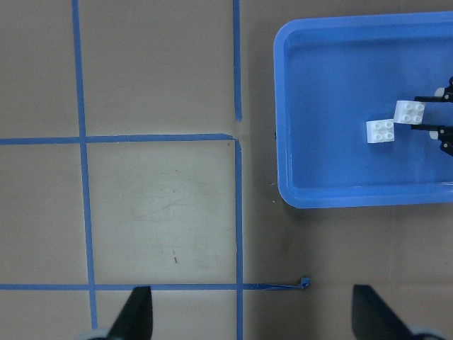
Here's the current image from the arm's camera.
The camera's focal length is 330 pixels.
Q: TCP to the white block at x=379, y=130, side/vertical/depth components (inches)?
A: 8.0 to the right, 3.1 up, 12.8 forward
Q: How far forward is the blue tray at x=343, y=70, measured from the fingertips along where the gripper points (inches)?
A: 13.7
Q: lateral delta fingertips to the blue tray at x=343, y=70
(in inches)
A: 6.1 to the right
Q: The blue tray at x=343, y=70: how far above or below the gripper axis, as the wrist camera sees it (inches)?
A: 6.6 up
